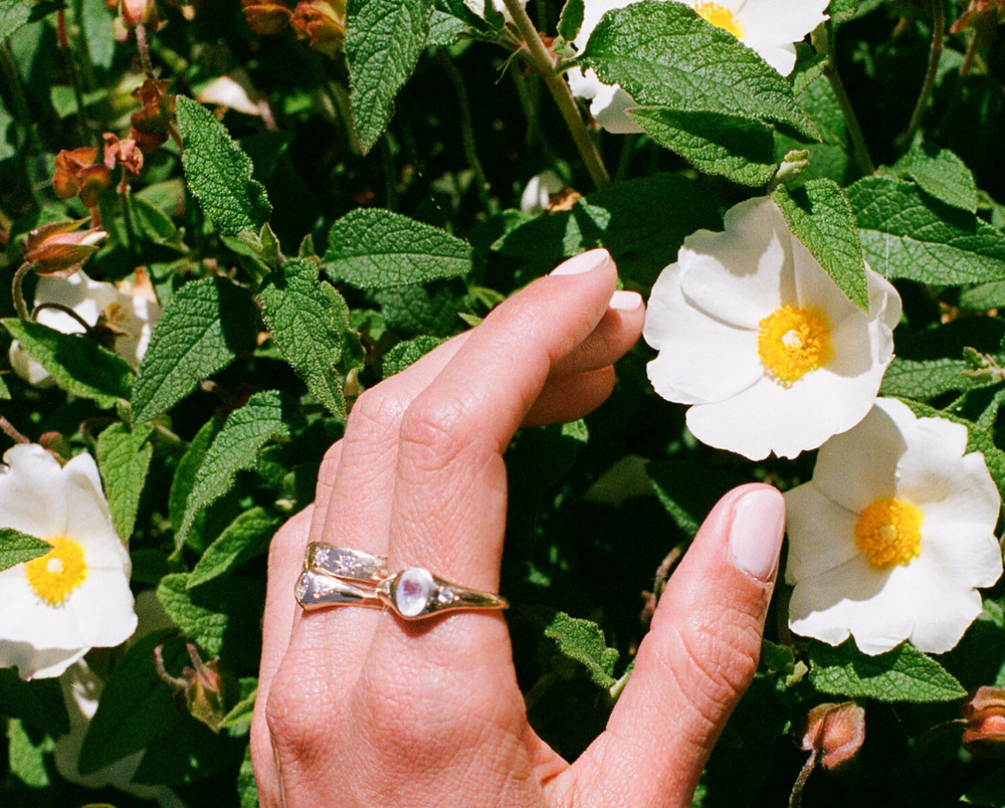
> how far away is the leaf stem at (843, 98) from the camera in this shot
About 0.273 metres.
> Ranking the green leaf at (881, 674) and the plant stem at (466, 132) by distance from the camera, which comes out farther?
The plant stem is more distant.
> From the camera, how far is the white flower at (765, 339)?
I'd say 0.263 metres.
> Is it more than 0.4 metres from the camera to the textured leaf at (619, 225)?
No
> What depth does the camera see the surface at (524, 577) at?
About 0.281 metres from the camera.
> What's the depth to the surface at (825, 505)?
Maybe 0.258 metres.
